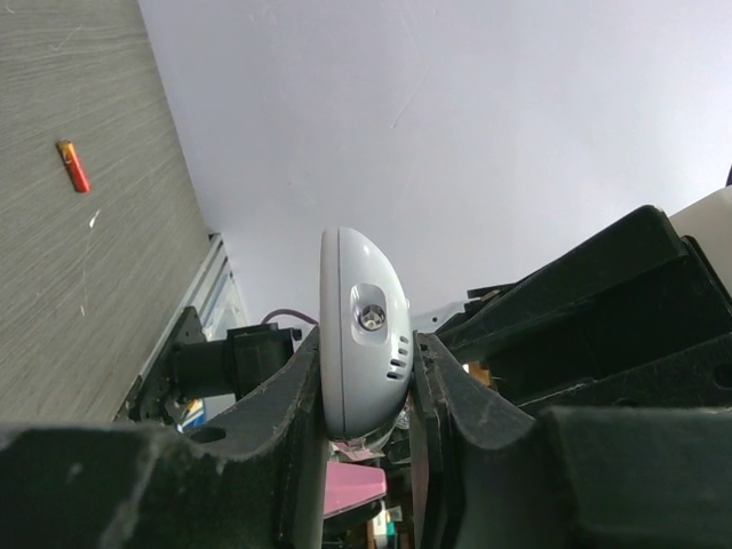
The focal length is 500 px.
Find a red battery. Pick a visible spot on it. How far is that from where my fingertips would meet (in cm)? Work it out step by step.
Where the fingertips would meet: at (375, 337), depth: about 14.9 cm
Red battery: at (68, 151), depth: about 40.7 cm
Ahead = object depth - fingertip depth = 40.7 - 14.9 = 25.8 cm
Right of the fingertips: about -26.1 cm
Down from the fingertips: about -12.2 cm
Distance = sqrt(ahead^2 + right^2 + down^2) = sqrt(25.8^2 + (-26.1)^2 + (-12.2)^2) = 38.7 cm
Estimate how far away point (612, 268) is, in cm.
18.0
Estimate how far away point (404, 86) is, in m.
0.73
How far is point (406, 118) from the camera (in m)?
0.75
